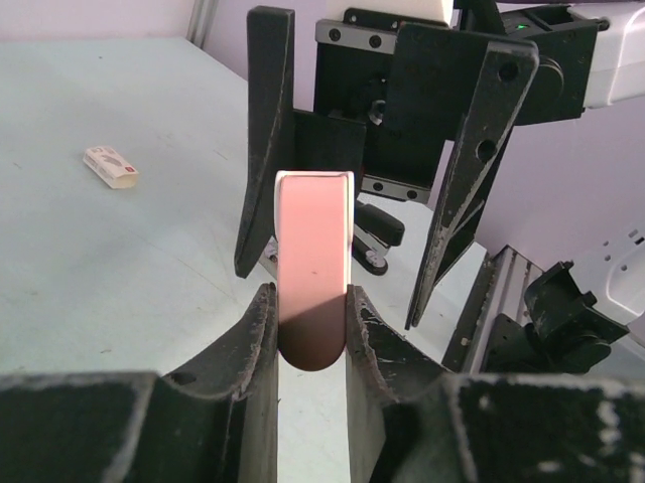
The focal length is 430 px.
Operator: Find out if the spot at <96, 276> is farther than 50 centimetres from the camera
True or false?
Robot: False.
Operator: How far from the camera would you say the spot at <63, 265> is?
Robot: 0.372 metres.
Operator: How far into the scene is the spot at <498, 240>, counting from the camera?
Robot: 0.781 metres.
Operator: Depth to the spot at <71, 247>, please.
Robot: 0.388 metres.
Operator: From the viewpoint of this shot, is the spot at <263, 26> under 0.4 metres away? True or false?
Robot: True.
